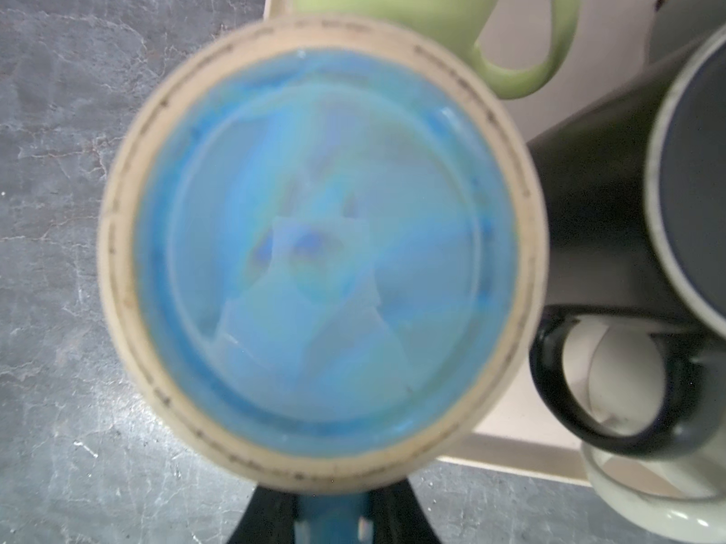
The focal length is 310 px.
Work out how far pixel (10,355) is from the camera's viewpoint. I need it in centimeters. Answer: The camera is separated from pixel (10,355) by 15.3 cm.
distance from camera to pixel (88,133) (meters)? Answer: The camera sees pixel (88,133) at a depth of 0.153 m.
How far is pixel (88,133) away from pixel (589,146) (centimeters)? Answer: The direct distance between pixel (88,133) and pixel (589,146) works out to 22.8 cm.
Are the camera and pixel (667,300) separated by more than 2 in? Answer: yes
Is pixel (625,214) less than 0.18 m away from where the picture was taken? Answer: yes
